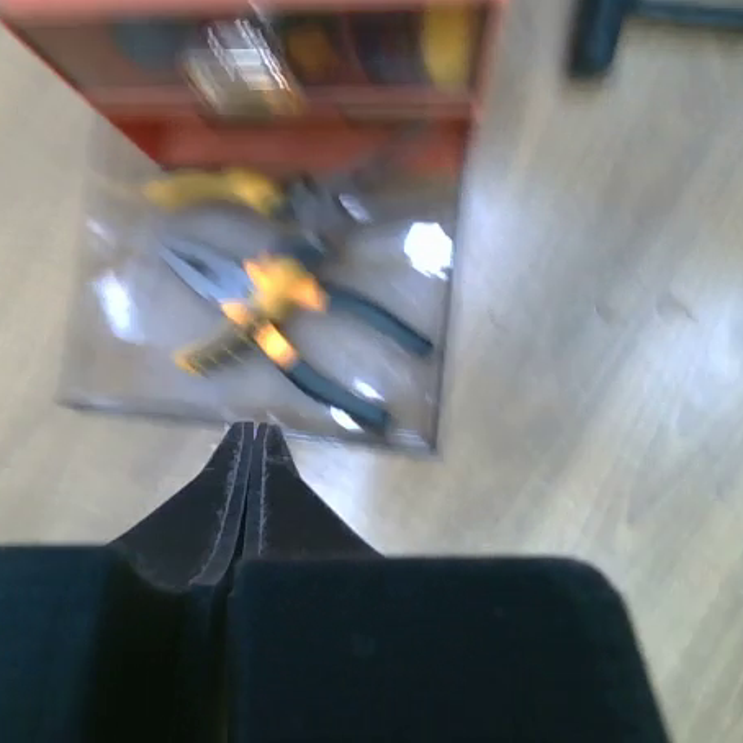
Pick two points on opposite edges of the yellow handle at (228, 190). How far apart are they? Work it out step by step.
Real size ≈ 7.6 cm
Opposite edges: (144, 186), (283, 193)
Size in the image = sqrt((283 - 144)^2 + (193 - 186)^2) = 139 px
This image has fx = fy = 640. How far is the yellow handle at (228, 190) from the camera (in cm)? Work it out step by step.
Distance from the camera = focal length * real size / size in the image = 640 * 7.6 / 139 = 35.0 cm
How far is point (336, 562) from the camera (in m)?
0.03
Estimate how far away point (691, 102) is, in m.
0.29
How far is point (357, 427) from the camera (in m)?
0.31
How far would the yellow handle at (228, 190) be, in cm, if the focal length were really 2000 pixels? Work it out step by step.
Distance from the camera = focal length * real size / size in the image = 2000 * 7.6 / 139 = 109.4 cm
